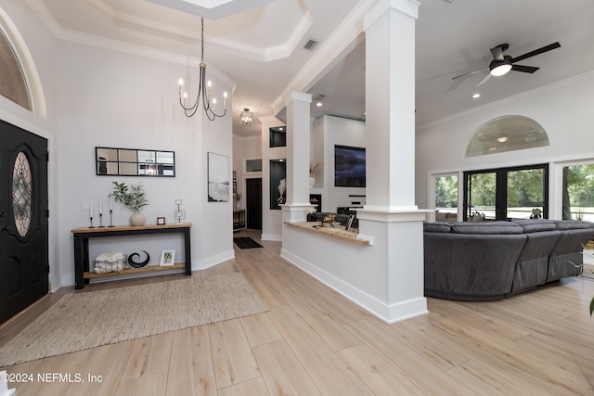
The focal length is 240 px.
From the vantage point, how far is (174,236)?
147 inches

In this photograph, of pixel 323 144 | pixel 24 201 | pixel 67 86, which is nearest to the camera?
pixel 24 201

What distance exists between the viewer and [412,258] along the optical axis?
2350mm

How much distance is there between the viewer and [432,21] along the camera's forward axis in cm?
289

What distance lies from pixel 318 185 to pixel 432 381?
16.9 ft

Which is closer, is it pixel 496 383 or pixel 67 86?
pixel 496 383

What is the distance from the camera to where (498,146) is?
570cm

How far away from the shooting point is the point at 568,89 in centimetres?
457

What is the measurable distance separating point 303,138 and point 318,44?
5.06 feet

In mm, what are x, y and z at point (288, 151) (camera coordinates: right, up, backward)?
(-173, 911, -4652)

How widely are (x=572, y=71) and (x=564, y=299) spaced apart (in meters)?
4.17

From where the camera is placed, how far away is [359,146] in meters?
6.78

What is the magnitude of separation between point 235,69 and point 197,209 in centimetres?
243

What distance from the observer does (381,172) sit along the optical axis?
7.72 ft

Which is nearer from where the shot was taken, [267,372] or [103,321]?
[267,372]

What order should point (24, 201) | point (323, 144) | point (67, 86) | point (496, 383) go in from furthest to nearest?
point (323, 144) → point (67, 86) → point (24, 201) → point (496, 383)

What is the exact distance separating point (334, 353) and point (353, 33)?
334 centimetres

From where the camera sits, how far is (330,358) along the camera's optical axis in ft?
5.64

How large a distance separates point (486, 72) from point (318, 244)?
426cm

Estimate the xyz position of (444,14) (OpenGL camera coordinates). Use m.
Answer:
(1.72, 2.15, -2.77)

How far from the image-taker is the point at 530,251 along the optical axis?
2.74 m

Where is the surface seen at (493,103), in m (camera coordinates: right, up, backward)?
(4.67, 2.25, -5.64)

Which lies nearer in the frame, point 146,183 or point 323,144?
point 146,183
